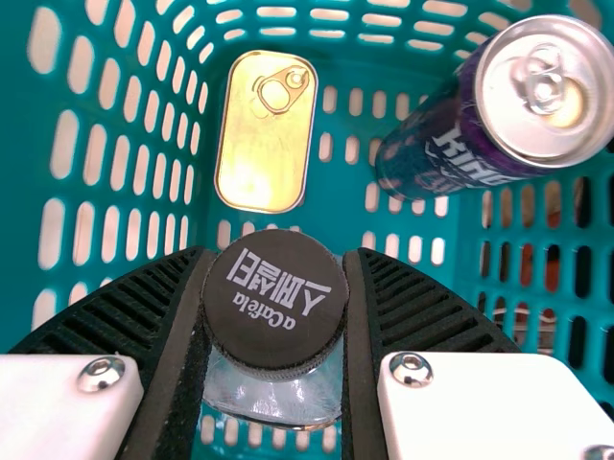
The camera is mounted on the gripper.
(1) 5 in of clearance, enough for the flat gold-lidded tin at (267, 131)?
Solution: yes
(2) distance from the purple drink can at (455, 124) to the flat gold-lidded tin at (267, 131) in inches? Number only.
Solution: 4.8
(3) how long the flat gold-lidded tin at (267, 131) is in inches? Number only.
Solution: 4.0
